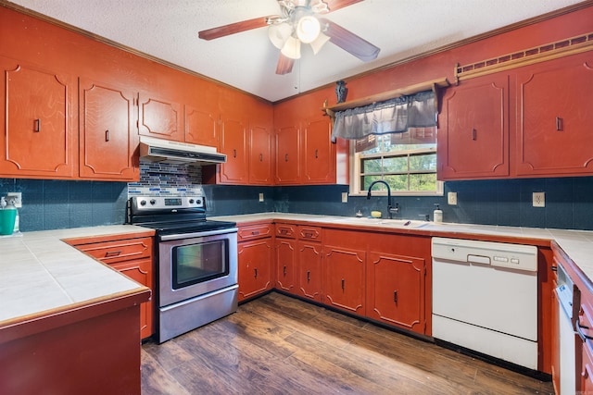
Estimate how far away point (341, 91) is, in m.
3.043
